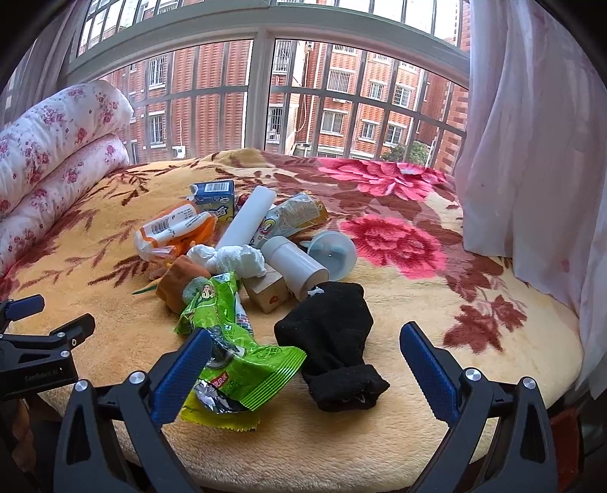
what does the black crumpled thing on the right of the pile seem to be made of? soft knitted fabric
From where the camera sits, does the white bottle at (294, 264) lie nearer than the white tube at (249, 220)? Yes.
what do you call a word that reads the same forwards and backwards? it's called a palindrome.
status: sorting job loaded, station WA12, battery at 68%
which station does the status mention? station WA12
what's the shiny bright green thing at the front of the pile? it's a crumpled snack wrapper.
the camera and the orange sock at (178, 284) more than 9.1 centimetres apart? Yes.
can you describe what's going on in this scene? a pile of mixed odds and ends is sitting on a flowery blanket in front of a big window. there are gripper jaws with blue pads at the bottom, and brick buildings outside.
